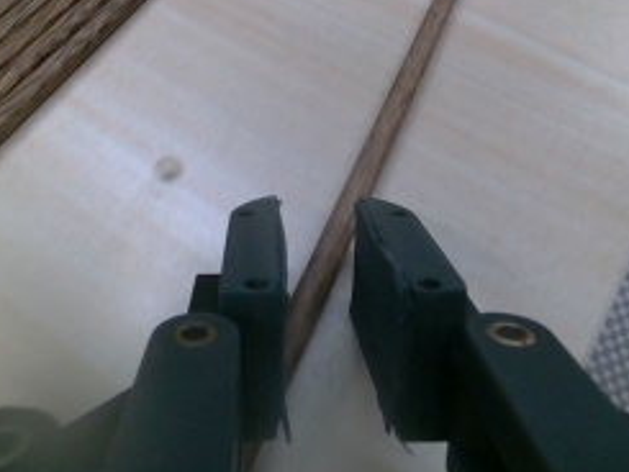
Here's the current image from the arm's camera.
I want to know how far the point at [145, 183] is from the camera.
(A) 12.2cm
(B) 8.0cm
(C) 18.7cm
(A)
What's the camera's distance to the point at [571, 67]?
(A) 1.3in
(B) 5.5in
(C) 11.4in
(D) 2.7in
(B)
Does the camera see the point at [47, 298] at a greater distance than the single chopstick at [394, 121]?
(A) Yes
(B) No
(B)
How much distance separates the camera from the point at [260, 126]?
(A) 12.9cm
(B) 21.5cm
(A)
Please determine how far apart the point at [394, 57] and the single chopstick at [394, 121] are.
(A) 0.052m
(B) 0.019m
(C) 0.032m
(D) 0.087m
(B)
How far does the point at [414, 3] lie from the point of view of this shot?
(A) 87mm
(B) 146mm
(B)
